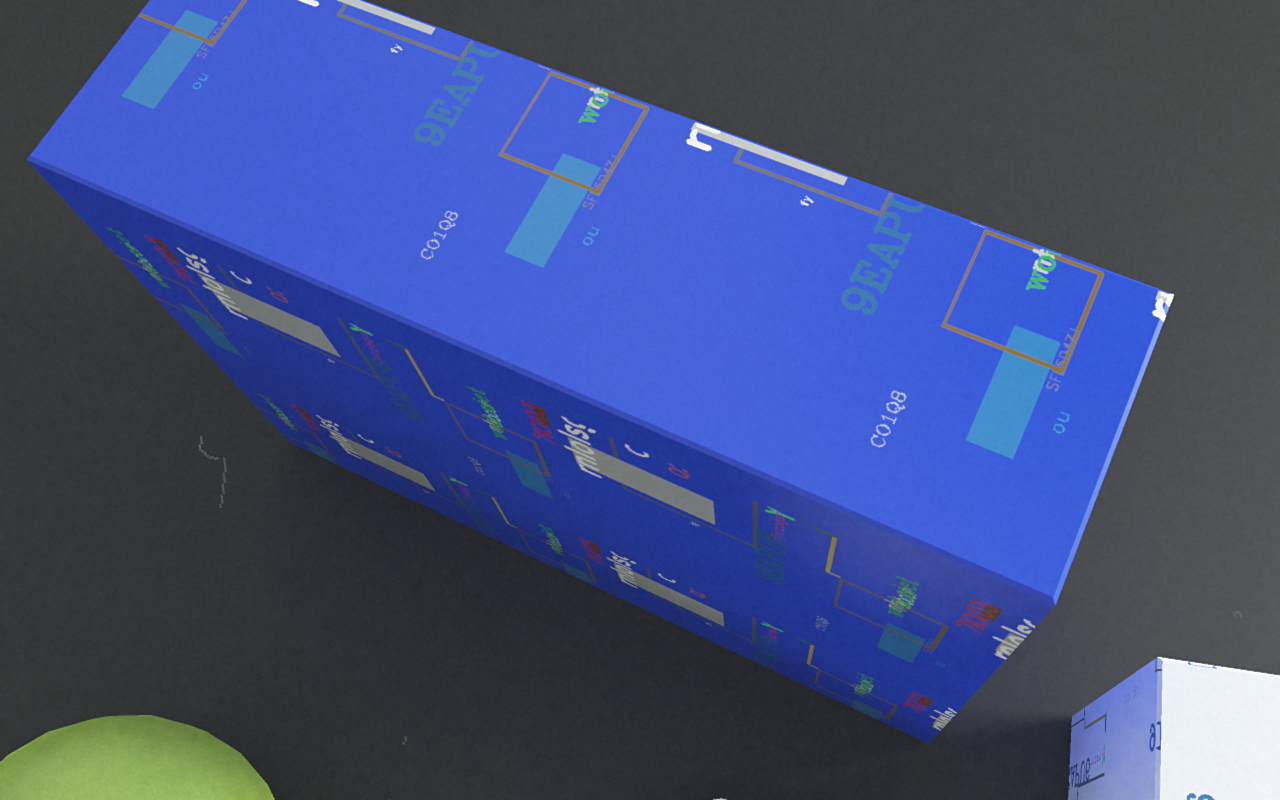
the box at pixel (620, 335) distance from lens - 9 inches
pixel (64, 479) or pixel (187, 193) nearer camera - Pixel (187, 193)
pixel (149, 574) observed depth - 15 inches
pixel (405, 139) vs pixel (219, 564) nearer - Pixel (405, 139)
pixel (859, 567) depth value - 9 inches
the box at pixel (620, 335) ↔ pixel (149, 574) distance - 9 inches
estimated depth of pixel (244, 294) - 10 inches
